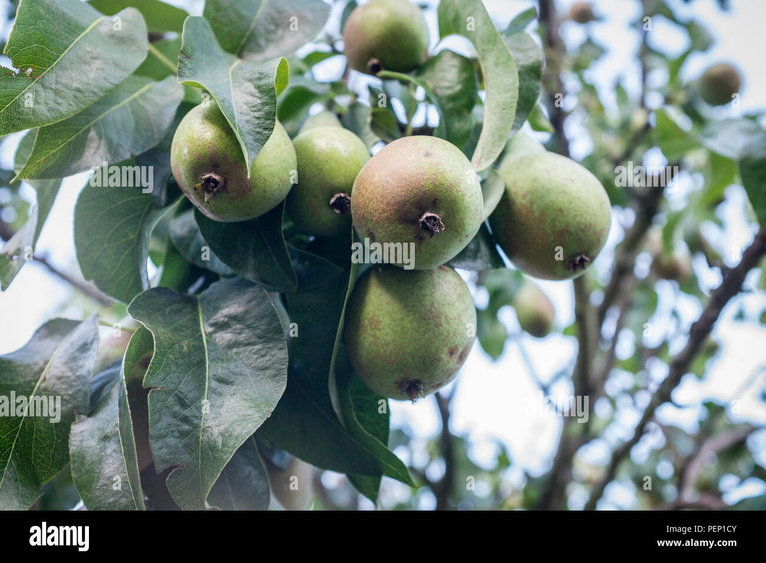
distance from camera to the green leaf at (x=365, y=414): 381 mm
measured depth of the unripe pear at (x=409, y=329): 340 mm
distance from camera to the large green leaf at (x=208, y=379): 330 mm
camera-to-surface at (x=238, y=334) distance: 344 mm
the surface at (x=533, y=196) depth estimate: 367 mm
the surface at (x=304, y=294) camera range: 357 mm
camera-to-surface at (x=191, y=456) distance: 313 mm
